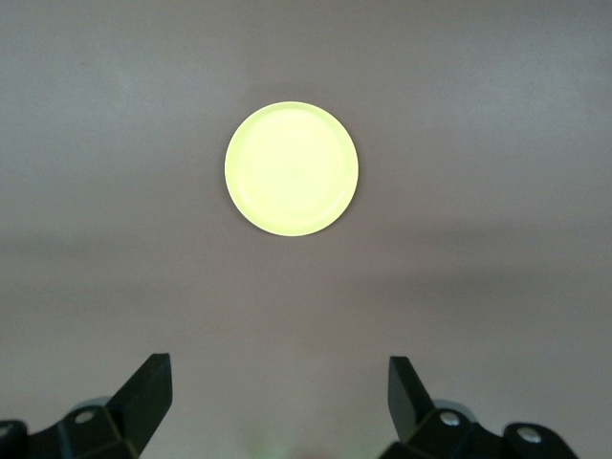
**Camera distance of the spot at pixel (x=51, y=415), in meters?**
0.616

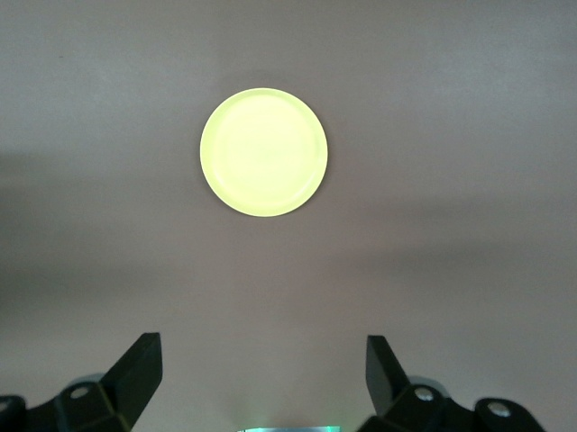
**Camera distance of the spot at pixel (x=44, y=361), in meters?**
0.606

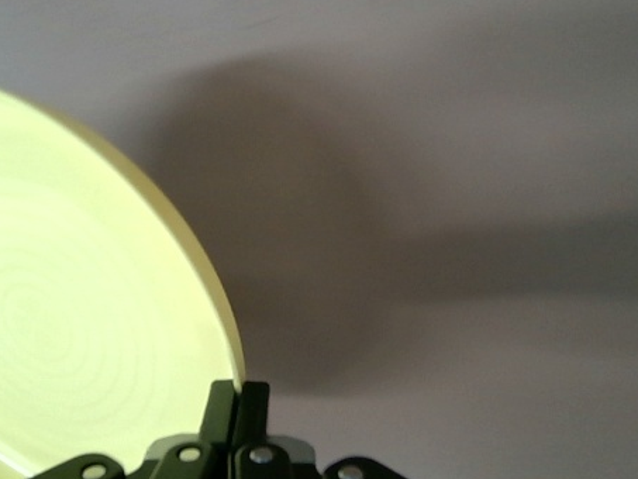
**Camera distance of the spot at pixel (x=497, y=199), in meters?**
0.243

